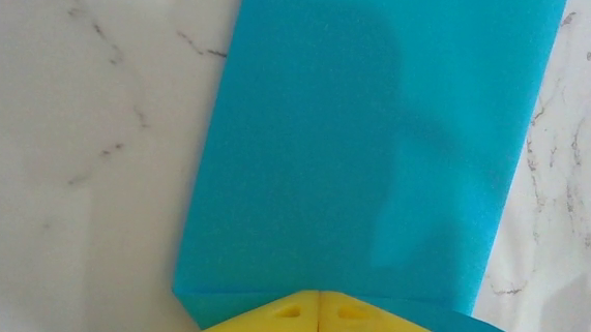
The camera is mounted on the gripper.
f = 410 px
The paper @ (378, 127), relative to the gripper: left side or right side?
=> right
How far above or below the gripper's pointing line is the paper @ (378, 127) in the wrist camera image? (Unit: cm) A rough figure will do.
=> up 4
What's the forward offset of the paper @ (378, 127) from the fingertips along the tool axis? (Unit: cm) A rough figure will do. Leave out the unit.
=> 2
